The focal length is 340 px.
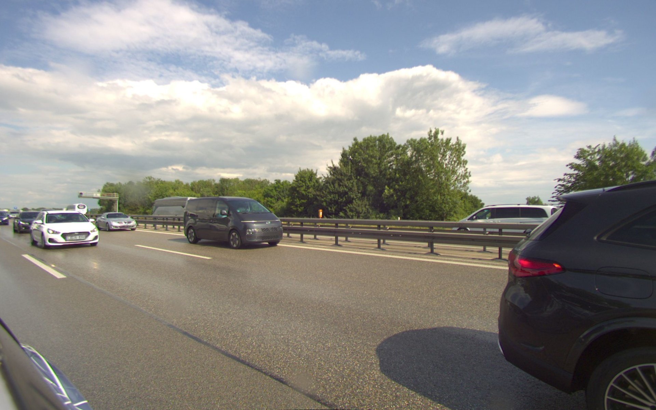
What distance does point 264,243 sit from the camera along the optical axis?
13850 mm

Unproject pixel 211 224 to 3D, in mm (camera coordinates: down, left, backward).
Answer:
(817, 4420, -13493)

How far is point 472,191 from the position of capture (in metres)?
38.3

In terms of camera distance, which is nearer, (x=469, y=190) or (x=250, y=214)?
(x=250, y=214)

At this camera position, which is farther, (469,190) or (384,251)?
(469,190)

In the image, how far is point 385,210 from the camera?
45.0 metres

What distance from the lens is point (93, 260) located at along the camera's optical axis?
10125 mm

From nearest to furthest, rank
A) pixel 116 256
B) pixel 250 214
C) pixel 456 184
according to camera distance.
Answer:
pixel 116 256, pixel 250 214, pixel 456 184

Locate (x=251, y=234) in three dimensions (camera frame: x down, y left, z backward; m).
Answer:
(1.09, 2.63, -12.62)

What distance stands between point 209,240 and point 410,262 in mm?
8200

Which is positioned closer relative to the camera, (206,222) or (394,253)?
(394,253)

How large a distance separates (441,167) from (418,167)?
25.8 ft

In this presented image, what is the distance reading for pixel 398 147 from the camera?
1745 inches

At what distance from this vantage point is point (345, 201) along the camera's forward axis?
44088mm

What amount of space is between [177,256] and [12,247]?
9.08 meters

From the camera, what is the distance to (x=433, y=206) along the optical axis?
39.6 m

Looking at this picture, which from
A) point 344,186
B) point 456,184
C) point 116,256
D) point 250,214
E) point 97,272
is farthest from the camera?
point 344,186

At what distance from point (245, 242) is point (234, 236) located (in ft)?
1.45

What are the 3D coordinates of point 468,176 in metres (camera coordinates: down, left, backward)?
(-3.02, -16.41, -38.29)

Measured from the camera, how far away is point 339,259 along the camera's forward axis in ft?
32.3

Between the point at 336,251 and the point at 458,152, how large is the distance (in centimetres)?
3027

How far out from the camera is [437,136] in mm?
38505

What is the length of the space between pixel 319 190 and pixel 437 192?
19509mm
